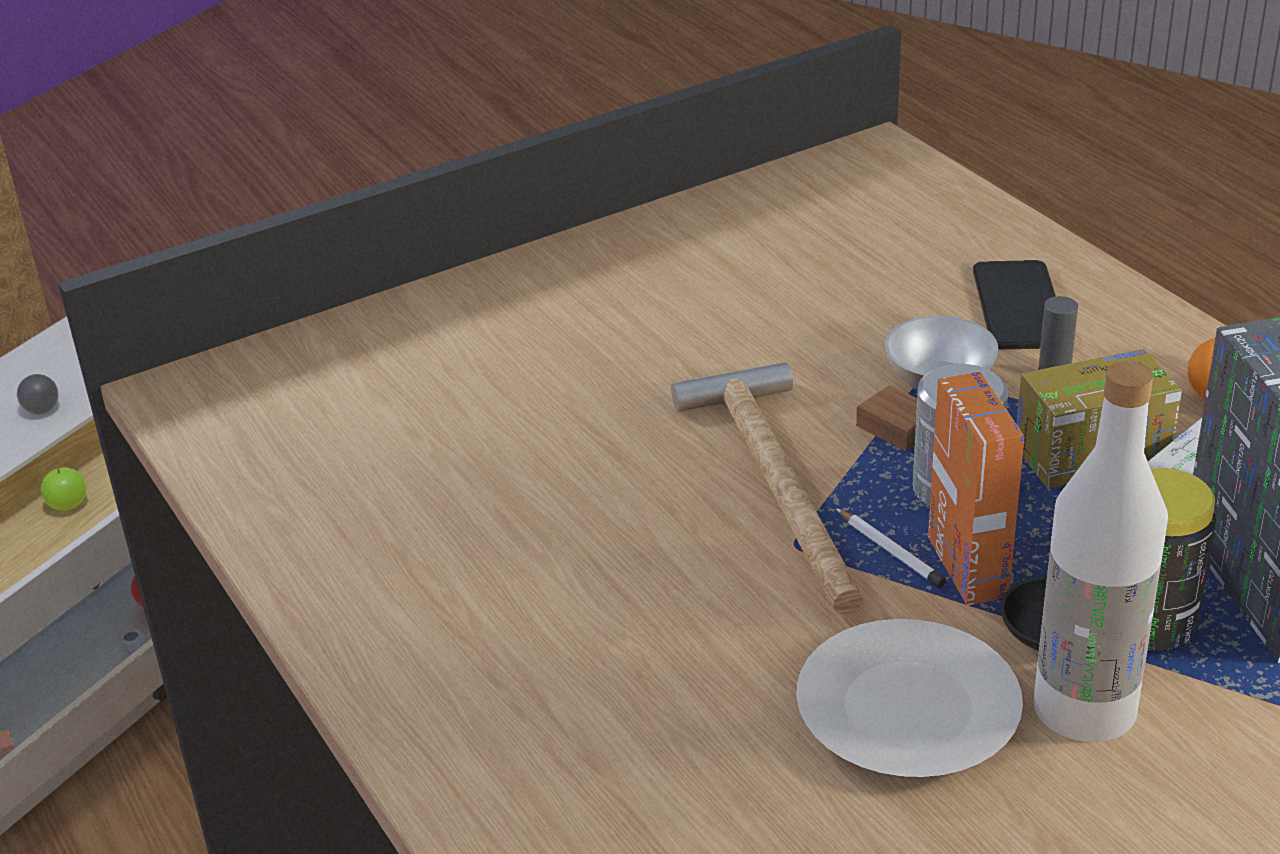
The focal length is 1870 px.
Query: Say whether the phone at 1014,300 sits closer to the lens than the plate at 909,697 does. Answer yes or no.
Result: no
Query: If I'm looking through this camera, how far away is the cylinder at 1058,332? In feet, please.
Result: Judging by eye, the cylinder at 1058,332 is 5.6 ft from the camera.
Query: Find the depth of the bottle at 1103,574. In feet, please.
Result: The camera depth at the bottle at 1103,574 is 4.2 ft.
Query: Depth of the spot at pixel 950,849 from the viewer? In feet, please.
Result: Seen from the camera, the spot at pixel 950,849 lies at a depth of 4.3 ft.
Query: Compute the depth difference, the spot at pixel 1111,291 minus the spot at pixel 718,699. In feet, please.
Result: The front-to-back separation from the spot at pixel 718,699 back to the spot at pixel 1111,291 is 1.4 ft.
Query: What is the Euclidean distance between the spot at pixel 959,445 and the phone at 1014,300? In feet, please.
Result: From the spot at pixel 959,445 to the phone at 1014,300 it is 1.4 ft.
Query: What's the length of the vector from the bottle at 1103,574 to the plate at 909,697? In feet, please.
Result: In the real scene, the bottle at 1103,574 and the plate at 909,697 are separated by 0.7 ft, point to point.
